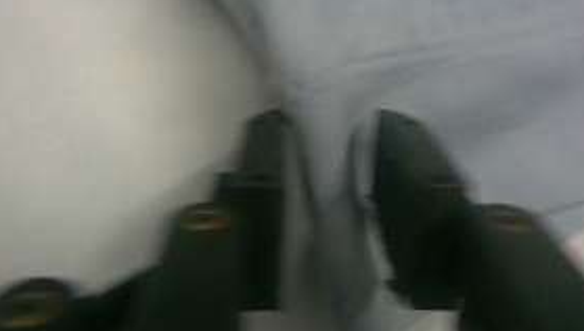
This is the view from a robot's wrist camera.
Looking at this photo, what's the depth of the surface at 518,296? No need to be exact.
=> 2 inches
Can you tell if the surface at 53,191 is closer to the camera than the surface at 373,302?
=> no
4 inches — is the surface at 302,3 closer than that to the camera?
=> no
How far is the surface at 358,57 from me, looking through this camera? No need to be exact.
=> 6 inches
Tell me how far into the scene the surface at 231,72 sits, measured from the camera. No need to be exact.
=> 6 inches
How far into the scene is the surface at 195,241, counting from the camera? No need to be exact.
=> 3 inches
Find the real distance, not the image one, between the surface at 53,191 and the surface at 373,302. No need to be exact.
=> 4 inches
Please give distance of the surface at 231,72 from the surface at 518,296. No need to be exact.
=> 5 inches
